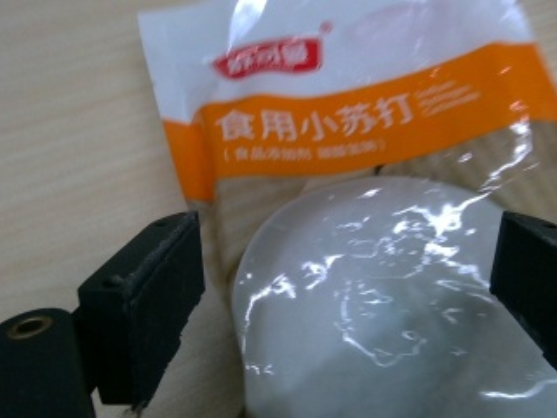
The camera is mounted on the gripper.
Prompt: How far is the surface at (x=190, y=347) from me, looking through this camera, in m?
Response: Its depth is about 0.120 m.

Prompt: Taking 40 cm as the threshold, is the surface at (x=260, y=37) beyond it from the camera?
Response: no

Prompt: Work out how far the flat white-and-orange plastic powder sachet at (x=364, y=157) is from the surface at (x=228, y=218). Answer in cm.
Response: Approximately 5.0 cm.

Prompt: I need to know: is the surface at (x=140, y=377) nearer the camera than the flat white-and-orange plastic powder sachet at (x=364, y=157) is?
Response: yes

